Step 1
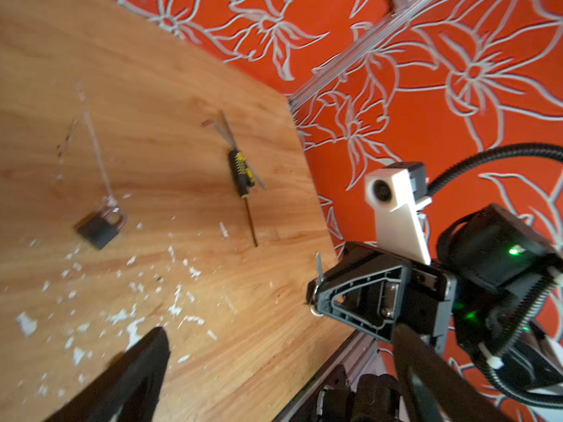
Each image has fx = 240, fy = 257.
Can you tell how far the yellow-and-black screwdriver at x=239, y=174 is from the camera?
47.9 cm.
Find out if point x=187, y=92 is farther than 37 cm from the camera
Yes.
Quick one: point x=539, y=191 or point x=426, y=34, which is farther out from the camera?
Point x=426, y=34.
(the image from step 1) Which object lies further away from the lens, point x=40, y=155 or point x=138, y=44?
Point x=138, y=44.
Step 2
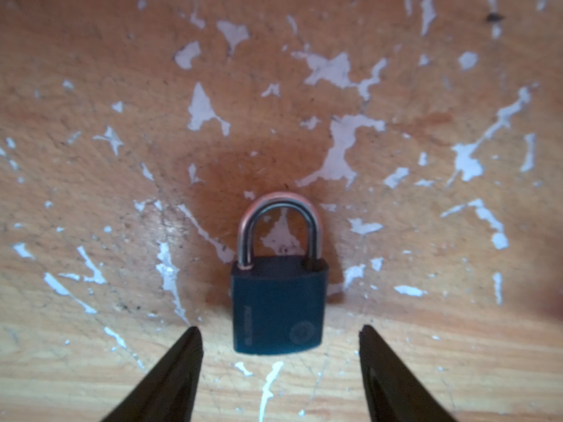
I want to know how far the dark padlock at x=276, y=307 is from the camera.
9.0 cm.
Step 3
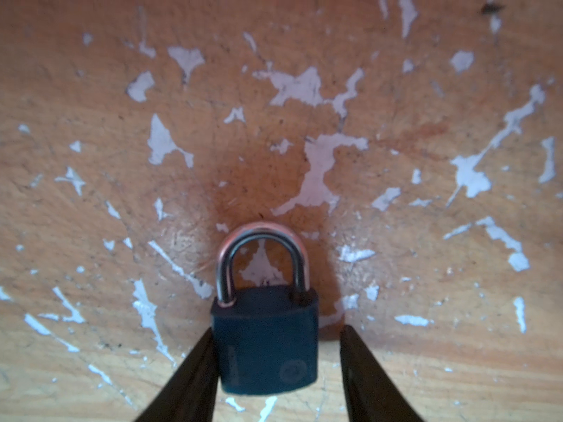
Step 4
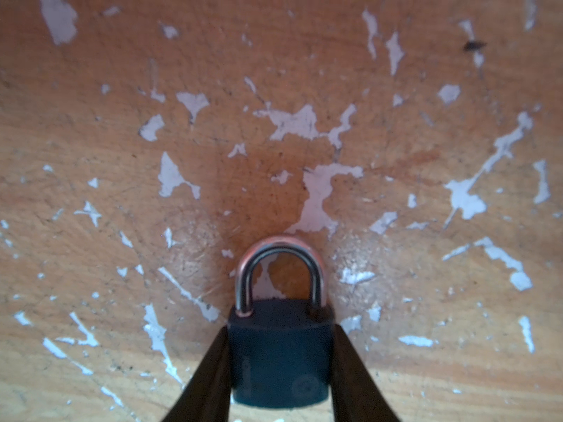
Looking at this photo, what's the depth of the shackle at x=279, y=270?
9.1 cm.
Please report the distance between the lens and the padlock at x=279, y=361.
7.9 cm.
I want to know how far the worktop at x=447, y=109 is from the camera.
7.7 cm.
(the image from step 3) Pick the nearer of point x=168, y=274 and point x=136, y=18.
Point x=136, y=18.
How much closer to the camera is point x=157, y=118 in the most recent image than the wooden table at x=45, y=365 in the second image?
3.0 cm.
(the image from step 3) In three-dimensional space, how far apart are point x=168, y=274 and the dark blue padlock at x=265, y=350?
4.3 cm.
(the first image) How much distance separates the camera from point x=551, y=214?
48.5 cm.
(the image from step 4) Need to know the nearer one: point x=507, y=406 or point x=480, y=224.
Point x=480, y=224.
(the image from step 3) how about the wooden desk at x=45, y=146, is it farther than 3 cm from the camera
Yes.
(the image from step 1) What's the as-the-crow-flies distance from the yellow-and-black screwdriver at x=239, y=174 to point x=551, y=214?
63.6 cm.
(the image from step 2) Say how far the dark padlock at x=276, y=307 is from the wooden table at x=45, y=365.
10.7 cm.
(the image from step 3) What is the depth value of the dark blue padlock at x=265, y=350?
8.3 cm.
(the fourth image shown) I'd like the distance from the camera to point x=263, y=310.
8.6 cm.
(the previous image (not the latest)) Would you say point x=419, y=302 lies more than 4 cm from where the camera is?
Yes.
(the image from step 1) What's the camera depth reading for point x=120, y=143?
34.2 cm.
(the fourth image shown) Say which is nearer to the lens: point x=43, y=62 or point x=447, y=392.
Point x=43, y=62.
